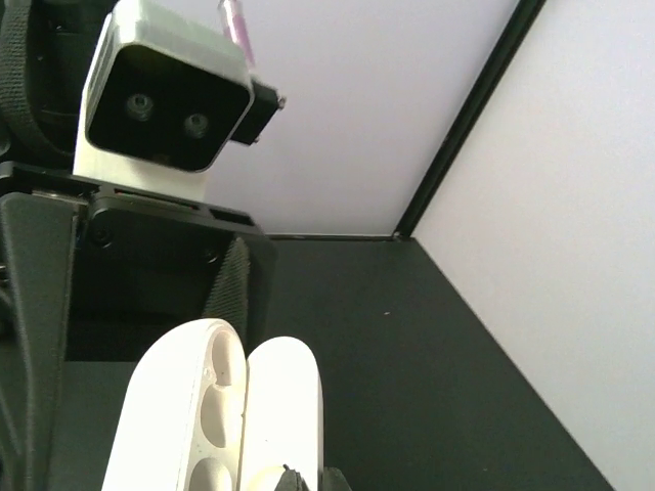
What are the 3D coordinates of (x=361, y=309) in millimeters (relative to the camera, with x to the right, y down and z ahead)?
(55, 106, 738)

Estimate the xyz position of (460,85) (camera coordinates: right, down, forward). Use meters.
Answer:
(0.243, -0.295, 0.829)

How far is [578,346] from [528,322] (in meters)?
0.088

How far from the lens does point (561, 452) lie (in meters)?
0.648

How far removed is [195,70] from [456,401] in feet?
2.092

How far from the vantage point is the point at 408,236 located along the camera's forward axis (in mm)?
1015

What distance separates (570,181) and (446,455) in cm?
44.8

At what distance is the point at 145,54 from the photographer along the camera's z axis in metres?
0.118

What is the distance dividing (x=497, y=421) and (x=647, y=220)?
0.341 metres

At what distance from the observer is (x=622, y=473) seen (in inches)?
24.58

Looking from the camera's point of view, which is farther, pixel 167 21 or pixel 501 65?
pixel 501 65

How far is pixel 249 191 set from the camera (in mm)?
793

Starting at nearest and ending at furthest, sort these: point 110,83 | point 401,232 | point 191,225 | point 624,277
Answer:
point 110,83, point 191,225, point 624,277, point 401,232

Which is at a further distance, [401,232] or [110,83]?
[401,232]

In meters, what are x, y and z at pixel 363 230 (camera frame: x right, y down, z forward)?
(0.078, -0.032, 0.981)

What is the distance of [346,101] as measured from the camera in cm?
75.4

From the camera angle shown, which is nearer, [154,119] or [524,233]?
[154,119]

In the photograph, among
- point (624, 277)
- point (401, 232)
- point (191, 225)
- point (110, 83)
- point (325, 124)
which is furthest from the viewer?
point (401, 232)

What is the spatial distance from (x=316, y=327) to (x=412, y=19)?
1.653ft

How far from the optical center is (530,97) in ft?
2.510

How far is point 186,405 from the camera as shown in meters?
0.093

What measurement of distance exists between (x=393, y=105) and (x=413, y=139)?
0.319 ft

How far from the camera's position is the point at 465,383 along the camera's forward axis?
27.14 inches
